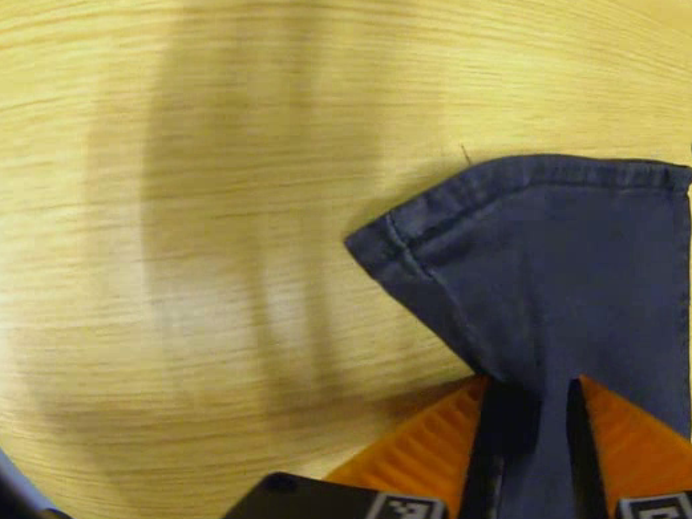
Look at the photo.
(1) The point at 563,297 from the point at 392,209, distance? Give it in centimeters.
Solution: Just about 7.6 centimeters.
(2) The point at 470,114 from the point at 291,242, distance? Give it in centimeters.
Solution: Just about 7.5 centimeters.
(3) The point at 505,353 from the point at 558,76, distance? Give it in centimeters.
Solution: Just about 12.6 centimeters.
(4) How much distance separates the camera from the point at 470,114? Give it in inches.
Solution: About 5.2 inches.
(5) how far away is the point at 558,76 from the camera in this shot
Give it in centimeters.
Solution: Looks like 14.0 centimeters.
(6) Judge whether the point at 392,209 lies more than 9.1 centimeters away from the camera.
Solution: yes
